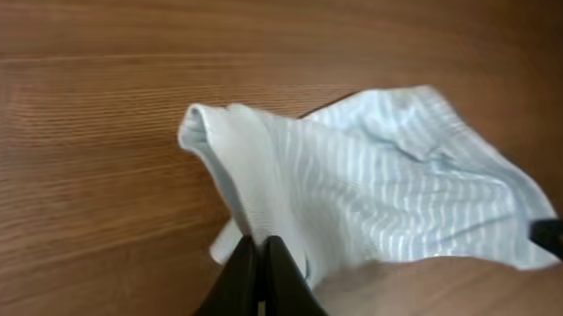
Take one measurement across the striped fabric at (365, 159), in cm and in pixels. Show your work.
Actual span ≈ 14.0 cm
Edge pixels: (360, 93), (373, 259)
Apparent span = √((373 − 360)² + (259 − 93)²) = 167 px
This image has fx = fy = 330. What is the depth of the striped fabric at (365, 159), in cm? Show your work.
Distance from the camera = focal length × actual span ÷ apparent span = 330 × 14.0 ÷ 167 = 27.7 cm
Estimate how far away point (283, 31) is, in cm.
25.8
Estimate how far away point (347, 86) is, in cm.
28.3
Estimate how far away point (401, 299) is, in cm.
27.6
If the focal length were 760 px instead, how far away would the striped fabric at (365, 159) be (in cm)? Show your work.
Distance from the camera = focal length × actual span ÷ apparent span = 760 × 14.0 ÷ 167 = 63.7 cm
